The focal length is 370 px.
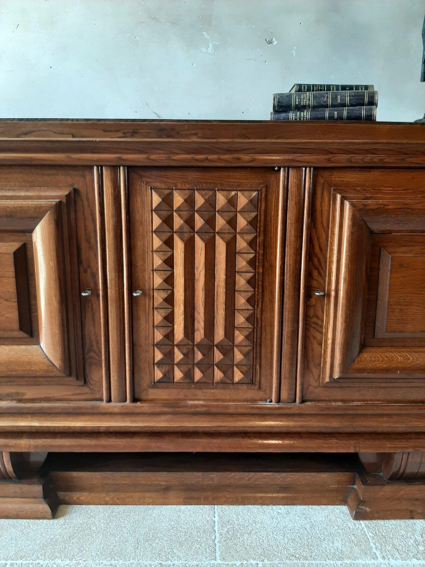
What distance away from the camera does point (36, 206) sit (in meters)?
0.64

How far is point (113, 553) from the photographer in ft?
2.16

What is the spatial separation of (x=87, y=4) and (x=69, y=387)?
3.19 feet

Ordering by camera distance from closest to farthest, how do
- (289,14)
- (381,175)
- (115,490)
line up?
1. (381,175)
2. (115,490)
3. (289,14)

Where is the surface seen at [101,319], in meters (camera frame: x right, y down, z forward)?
(-0.20, 0.07, 0.68)

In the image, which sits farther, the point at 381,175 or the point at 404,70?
the point at 404,70

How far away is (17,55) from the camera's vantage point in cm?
100

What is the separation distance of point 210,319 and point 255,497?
0.40 m

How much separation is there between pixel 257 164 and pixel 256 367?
0.36m

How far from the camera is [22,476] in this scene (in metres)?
0.74

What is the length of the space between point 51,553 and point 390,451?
2.10ft

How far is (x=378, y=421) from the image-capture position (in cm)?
70

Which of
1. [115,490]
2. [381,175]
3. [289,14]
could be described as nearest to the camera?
[381,175]

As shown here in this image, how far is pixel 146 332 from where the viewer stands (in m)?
0.69

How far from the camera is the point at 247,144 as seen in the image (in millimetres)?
622

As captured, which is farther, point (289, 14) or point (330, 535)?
point (289, 14)

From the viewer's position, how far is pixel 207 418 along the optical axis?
2.29 feet

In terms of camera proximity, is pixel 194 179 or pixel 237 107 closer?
pixel 194 179

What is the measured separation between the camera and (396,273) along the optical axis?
2.17 ft

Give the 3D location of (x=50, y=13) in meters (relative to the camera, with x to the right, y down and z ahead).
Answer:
(-0.43, -0.71, 0.98)

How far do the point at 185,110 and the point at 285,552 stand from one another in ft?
3.39

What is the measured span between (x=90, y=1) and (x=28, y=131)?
610 mm

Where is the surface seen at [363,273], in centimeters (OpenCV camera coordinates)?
(27, -2, 66)
